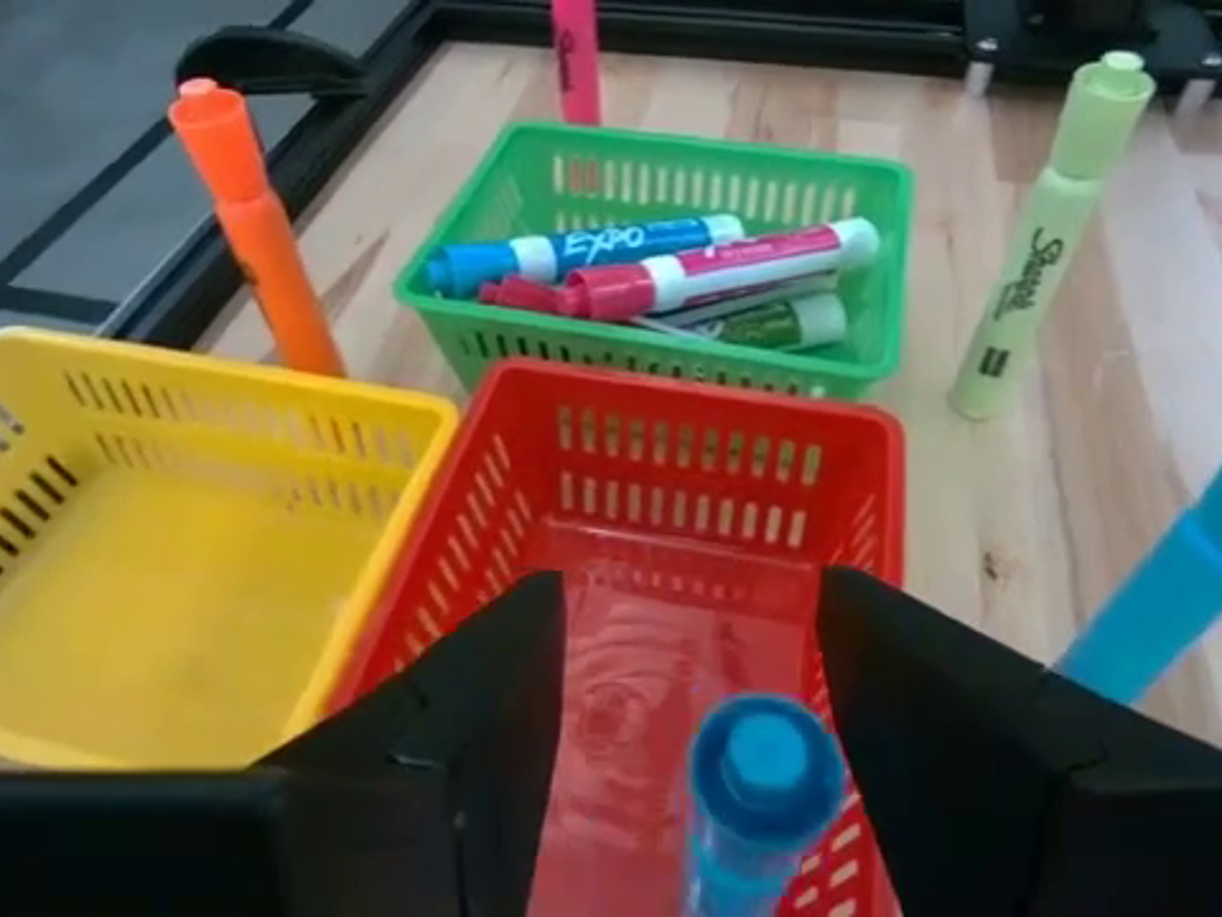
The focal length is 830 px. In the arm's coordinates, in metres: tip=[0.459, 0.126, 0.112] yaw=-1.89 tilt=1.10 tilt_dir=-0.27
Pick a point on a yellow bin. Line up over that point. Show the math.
Yellow bin: pixel (59, 561)
Going straight down, the gripper lands at: (710, 883)
Offset right in the image ≈ -0.196 m
Offset up in the image ≈ 0.090 m
Image right, in the arm's axes = (cos(yaw), sin(yaw)) = (cos(-1.89), sin(-1.89)) = (-0.314, -0.949)
Image up, in the arm's axes = (-sin(yaw), cos(yaw)) = (0.949, -0.314)
Move = offset right · image right + offset up · image up = -0.196 · (-0.314, -0.949) + 0.090 · (0.949, -0.314) = (0.147, 0.158) m
Goal = tip + move = (0.459, 0.126) + (0.147, 0.158) = (0.606, 0.284) m
Distance to move = √(0.147² + 0.158²) = 0.216 m
Lined up before moving (within 0.02 m)? 0.216 ≥ 0.02, so no
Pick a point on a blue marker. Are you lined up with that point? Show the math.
Blue marker: pixel (759, 762)
Going straight down, the gripper lands at: (710, 883)
Offset right in the image ≈ 0.006 m
Offset up in the image ≈ -0.021 m, after correcting for the viewing angle (in raw pixels, the point is above the landing spot)
Image right, in the arm's axes = (cos(yaw), sin(yaw)) = (cos(-1.89), sin(-1.89)) = (-0.314, -0.949)
Image up, in the arm's axes = (-sin(yaw), cos(yaw)) = (0.949, -0.314)
Move = offset right · image right + offset up · image up = 0.006 · (-0.314, -0.949) + (-0.021) · (0.949, -0.314) = (-0.022, 0.001) m
Goal = tip + move = (0.459, 0.126) + (-0.022, 0.001) = (0.437, 0.127) m
Distance to move = √((-0.022)² + 0.001²) = 0.022 m
Lined up (within 0.02 m)? 0.022 ≥ 0.02, so no
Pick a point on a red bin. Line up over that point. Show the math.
Red bin: pixel (724, 447)
Going straight down, the gripper lands at: (710, 883)
Offset right in the image ≈ 0.011 m
Offset up in the image ≈ 0.101 m
Image right, in the arm's axes = (cos(yaw), sin(yaw)) = (cos(-1.89), sin(-1.89)) = (-0.314, -0.949)
Image up, in the arm's axes = (-sin(yaw), cos(yaw)) = (0.949, -0.314)
Move = offset right · image right + offset up · image up = 0.011 · (-0.314, -0.949) + 0.101 · (0.949, -0.314) = (0.092, -0.042) m
Goal = tip + move = (0.459, 0.126) + (0.092, -0.042) = (0.551, 0.084) m
Distance to move = √(0.092² + (-0.042)²) = 0.101 m
Lined up before moving (within 0.02 m)? 0.101 ≥ 0.02, so no
